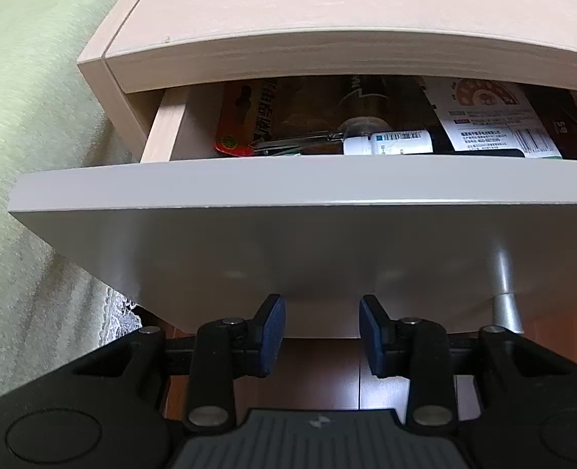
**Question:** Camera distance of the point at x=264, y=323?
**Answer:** About 10.7cm.

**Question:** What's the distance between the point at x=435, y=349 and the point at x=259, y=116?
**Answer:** About 12.6cm, straight-line.

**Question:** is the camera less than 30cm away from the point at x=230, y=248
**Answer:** Yep.

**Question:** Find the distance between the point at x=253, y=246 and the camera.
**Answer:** Somewhere near 10.7cm.

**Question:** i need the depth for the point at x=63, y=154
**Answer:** Approximately 34.4cm.

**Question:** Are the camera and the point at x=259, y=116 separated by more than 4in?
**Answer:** Yep.

